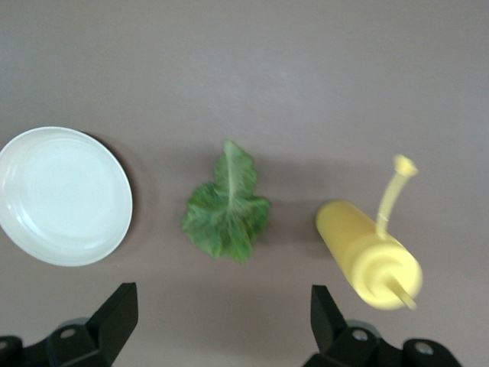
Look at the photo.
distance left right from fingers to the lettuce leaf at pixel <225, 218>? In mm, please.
left by 17 millimeters

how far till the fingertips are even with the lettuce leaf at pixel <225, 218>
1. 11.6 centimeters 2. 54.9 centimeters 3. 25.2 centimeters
3

